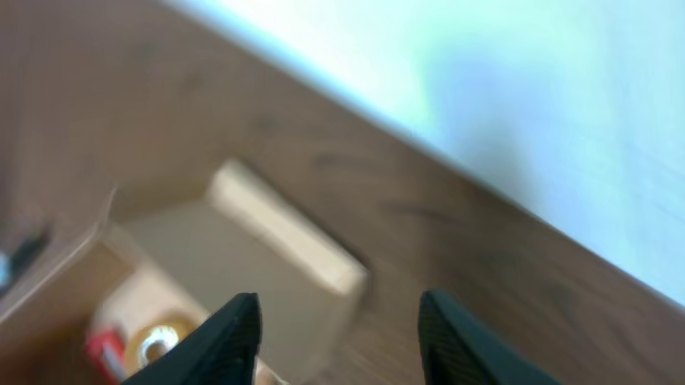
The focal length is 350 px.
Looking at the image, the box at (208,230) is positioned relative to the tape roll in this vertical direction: up.
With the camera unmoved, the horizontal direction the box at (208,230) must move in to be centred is right.
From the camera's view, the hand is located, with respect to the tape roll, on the right.
